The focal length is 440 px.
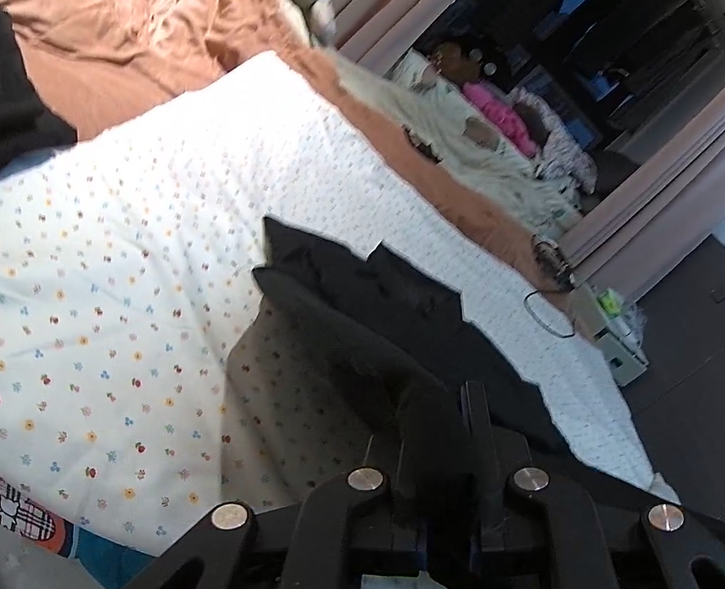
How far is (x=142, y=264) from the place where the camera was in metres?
0.374

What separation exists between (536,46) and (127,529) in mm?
2640

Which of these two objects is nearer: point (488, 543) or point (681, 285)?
point (488, 543)

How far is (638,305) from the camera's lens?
1.954 m

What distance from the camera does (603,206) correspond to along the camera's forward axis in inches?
68.98

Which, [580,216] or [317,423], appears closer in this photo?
[317,423]

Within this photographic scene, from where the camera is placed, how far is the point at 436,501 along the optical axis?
2.93 inches

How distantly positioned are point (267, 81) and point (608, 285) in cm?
179.2

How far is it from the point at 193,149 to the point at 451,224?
64.9 cm

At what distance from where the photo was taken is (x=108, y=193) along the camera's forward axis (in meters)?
0.394

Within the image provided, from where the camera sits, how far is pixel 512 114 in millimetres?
1789

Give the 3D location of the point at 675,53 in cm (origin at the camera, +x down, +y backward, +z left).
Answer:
(-124.6, -157.6, -153.9)

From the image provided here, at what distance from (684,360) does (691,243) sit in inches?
23.82

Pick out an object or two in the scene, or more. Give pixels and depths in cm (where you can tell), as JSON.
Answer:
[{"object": "rust-coloured blanket", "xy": [160, 12], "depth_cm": 70.1}, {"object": "white flowered bedspread", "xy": [88, 255], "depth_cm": 33.6}, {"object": "small bedside cabinet", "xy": [617, 341], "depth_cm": 169.6}, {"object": "large black garment", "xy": [367, 319]}]

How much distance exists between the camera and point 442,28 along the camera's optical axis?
1.864 m

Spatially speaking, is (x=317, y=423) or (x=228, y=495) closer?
(x=228, y=495)

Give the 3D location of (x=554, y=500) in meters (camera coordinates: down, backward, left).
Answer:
(0.038, -0.068, -0.033)

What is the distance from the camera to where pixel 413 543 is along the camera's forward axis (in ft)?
0.218
